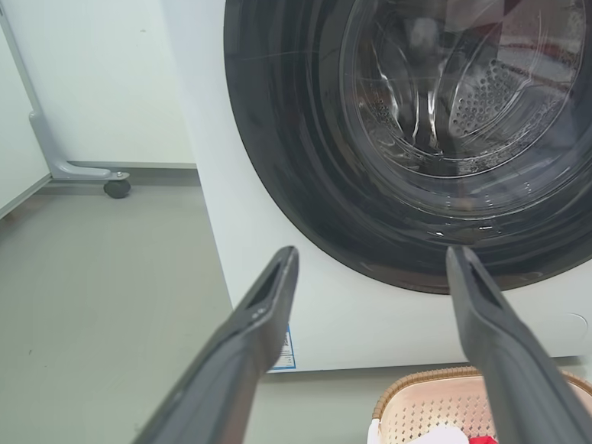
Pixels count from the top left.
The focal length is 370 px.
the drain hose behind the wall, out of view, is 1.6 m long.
Which sits in front relative to the camera, the surface at (143,267) or the surface at (379,310)? -> The surface at (379,310)
Which has the larger distance to the camera, the basket located at (418,412) or the surface at (143,77)? -> The surface at (143,77)
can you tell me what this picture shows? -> it's a close-up of a white front-loading appliance with a dark-rimmed door, with two grey gripper fingers in front and part of a basket on the floor below.
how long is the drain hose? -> the drain hose is 1.6 m long.
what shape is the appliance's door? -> round
Of the two, the surface at (232,47) and the surface at (520,166), which is closest to the camera? -> The surface at (232,47)
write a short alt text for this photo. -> a robot gripper reaches toward a white washing machine above a pale basket.
